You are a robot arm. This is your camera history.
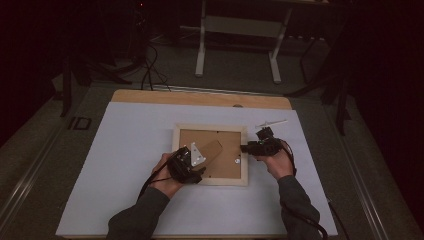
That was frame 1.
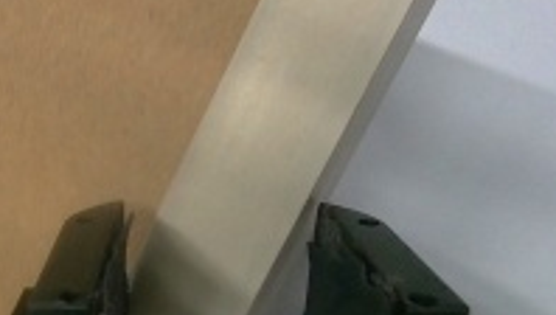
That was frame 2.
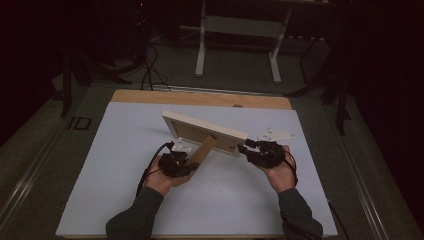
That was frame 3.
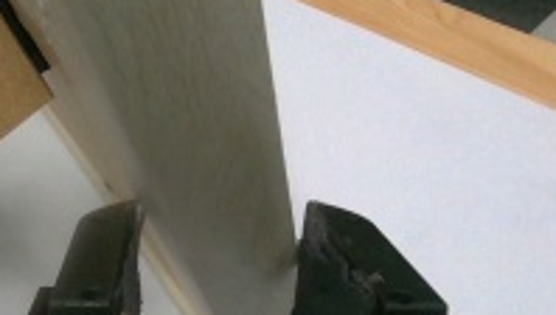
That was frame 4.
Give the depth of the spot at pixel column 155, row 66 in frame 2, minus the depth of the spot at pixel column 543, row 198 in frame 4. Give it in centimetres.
-19.5 centimeters
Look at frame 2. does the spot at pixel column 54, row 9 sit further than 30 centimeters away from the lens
no
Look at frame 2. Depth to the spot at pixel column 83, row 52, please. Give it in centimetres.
12.4 centimeters
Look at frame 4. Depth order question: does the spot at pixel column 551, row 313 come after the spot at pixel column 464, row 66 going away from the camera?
no
